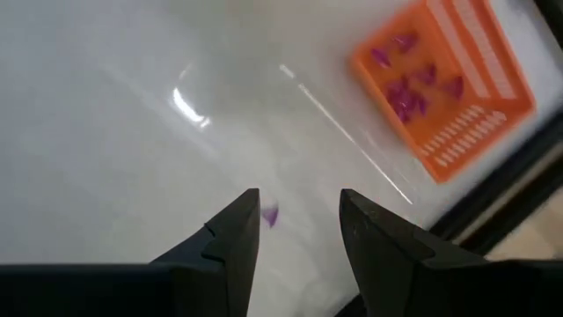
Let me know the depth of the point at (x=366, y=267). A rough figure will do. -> 84 millimeters
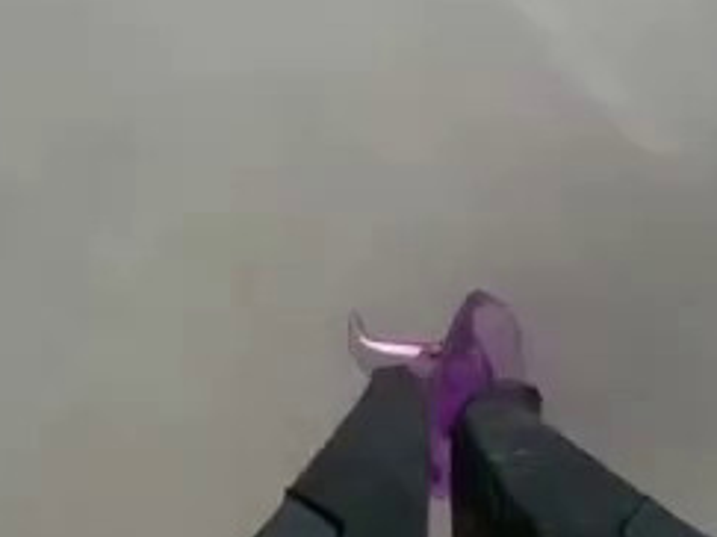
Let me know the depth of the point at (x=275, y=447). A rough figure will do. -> 131 millimeters
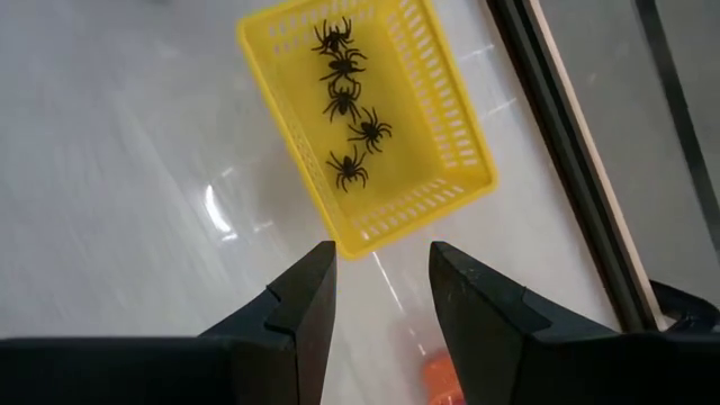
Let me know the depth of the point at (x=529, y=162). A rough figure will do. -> 300 millimeters
